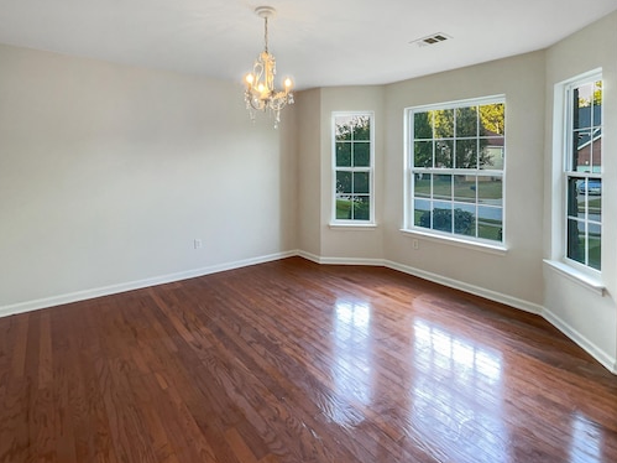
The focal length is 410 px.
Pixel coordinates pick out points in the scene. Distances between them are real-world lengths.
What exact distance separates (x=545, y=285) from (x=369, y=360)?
2.14 metres

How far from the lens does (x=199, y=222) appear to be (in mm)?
5432

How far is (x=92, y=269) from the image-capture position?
4571mm

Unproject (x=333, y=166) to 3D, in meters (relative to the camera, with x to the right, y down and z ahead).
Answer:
(0.36, -0.95, 6.07)

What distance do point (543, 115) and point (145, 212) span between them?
4.45 metres

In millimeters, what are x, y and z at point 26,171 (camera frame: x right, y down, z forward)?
(-2845, -599, 4097)

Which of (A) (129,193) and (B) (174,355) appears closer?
(B) (174,355)

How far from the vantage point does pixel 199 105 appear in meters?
5.31

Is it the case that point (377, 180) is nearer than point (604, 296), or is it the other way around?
point (604, 296)

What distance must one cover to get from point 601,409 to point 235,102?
5.11m

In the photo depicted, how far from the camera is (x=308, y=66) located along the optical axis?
185 inches

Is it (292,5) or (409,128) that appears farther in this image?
(409,128)

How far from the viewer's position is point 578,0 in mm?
2848

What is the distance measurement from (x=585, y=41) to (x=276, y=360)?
352 cm

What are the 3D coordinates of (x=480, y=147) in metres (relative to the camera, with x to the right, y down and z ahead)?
(1.99, -0.96, 4.76)

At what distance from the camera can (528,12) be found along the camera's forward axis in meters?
3.09

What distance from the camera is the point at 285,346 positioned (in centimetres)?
336

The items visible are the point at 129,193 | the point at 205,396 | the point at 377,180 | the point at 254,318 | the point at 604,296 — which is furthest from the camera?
the point at 377,180

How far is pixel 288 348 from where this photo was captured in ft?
10.9

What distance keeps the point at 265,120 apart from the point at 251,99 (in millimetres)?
2623

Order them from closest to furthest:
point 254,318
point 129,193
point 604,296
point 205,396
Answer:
1. point 205,396
2. point 604,296
3. point 254,318
4. point 129,193

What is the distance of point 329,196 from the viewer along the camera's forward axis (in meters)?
6.09

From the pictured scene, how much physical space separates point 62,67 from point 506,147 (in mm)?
4725
